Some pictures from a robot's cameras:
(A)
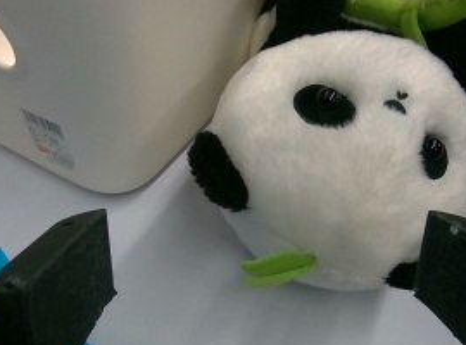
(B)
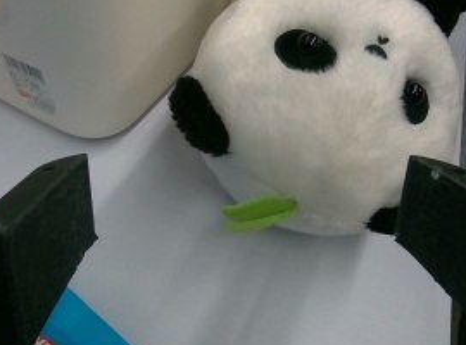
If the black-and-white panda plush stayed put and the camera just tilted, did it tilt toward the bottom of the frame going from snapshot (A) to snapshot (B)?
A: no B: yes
B

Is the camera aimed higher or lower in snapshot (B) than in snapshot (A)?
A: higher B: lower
B

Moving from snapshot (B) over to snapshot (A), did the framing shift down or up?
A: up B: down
A

